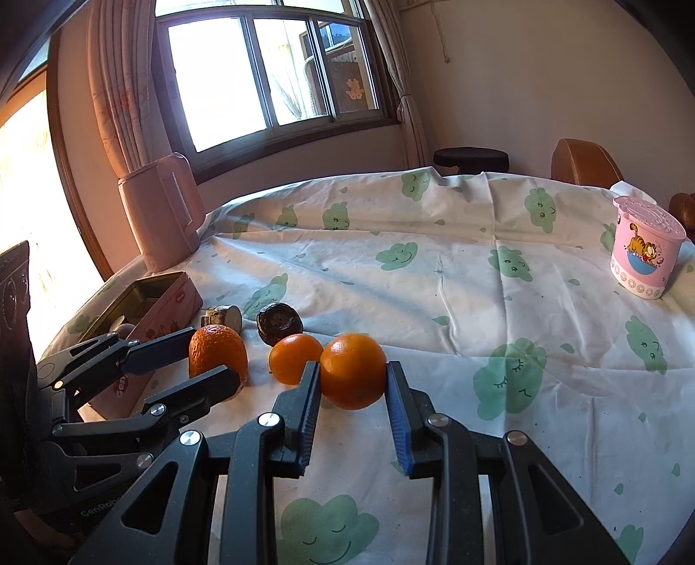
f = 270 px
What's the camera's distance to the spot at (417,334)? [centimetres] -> It's roughly 19.5 cm from the lens.
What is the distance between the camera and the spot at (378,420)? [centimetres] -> Depth: 14.7 cm.
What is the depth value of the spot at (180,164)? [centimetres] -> Depth: 36.5 cm.
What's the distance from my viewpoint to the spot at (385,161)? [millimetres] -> I'd estimate 1943 mm.
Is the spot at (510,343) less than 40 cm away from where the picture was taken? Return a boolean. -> true
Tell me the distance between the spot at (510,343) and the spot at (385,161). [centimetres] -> Straight line: 212.4 cm.
